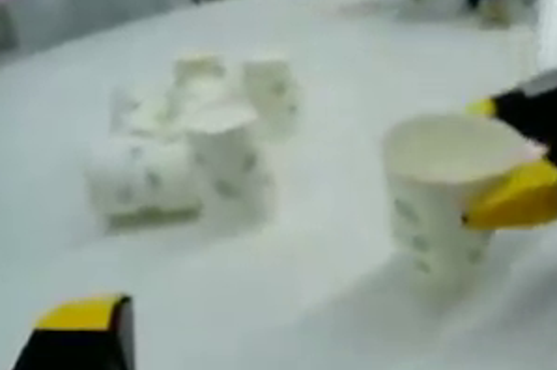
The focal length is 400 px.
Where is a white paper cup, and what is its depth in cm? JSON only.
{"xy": [443, 159], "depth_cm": 18.9}
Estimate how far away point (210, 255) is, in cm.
26.5
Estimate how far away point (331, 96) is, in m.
0.492
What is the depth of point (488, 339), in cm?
19.6
